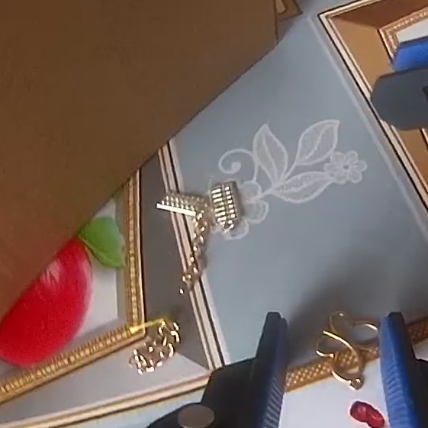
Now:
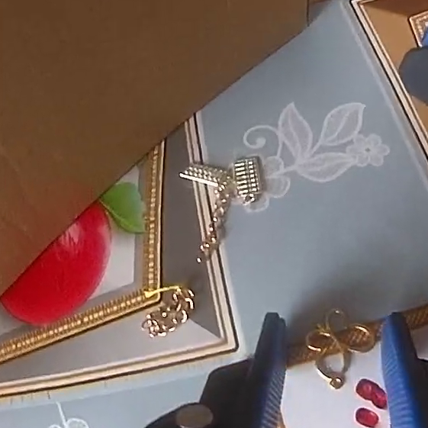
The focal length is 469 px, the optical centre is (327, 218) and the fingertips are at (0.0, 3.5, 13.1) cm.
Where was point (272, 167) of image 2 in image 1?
[249, 191]
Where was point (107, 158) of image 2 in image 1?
[82, 193]
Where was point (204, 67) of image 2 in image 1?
[174, 94]
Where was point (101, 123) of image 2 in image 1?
[72, 158]
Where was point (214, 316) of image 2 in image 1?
[201, 348]
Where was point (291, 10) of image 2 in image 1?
[258, 29]
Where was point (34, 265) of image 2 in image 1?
[17, 307]
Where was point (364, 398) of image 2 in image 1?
[359, 421]
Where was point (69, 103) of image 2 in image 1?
[37, 141]
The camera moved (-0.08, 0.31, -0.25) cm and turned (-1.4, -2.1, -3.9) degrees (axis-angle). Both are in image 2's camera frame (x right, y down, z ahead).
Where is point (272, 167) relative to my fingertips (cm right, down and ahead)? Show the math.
Same point in image 1: (249, 191)
Lens distortion: small
Corrected for the turn = (249, 191) rotated by (1.4, 2.1, 3.9) degrees = (269, 175)
Shift in y = 175 - 167 = 8 px, too small to triangulate
Estimated depth ≈ 15.5 cm
Right of the camera = (x - centre x) × depth / focal length = (272 - 327) × 15.5 / 469 = -1.8 cm
Down from the camera = (y - centre y) × depth / focal length = (167 - 218) × 15.5 / 469 = -1.7 cm
From the fingertips = (right, down, depth) - fingertips = (-1.8, -1.7, 15.5) - (0.0, 3.5, 13.1) = (-1.8, -5.2, 2.4) cm
Would closing now pinch that exact spot? no
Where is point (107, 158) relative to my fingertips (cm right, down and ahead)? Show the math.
Same point in image 1: (82, 193)
Lens distortion: too large to triangulate
Estimated depth ≈ 14.0 cm
Right of the camera ≈ -7.2 cm
Down from the camera ≈ -2.0 cm
From the fingertips = (right, down, depth) - fingertips = (-7.2, -2.0, 14.0) - (0.0, 3.5, 13.1) = (-7.2, -5.5, 0.9) cm
Would closing now pinch that exact spot? no
